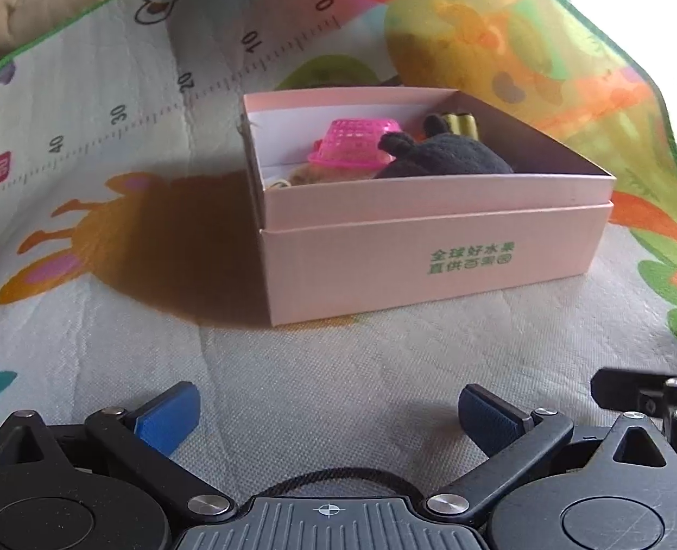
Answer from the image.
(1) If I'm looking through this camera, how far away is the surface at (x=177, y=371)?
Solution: 16.2 centimeters
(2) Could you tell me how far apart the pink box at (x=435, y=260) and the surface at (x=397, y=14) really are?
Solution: 33.3 centimeters
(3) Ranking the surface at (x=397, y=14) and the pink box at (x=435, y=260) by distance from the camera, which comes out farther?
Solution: the surface at (x=397, y=14)
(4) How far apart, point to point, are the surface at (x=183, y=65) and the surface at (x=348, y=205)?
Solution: 44.0 centimeters
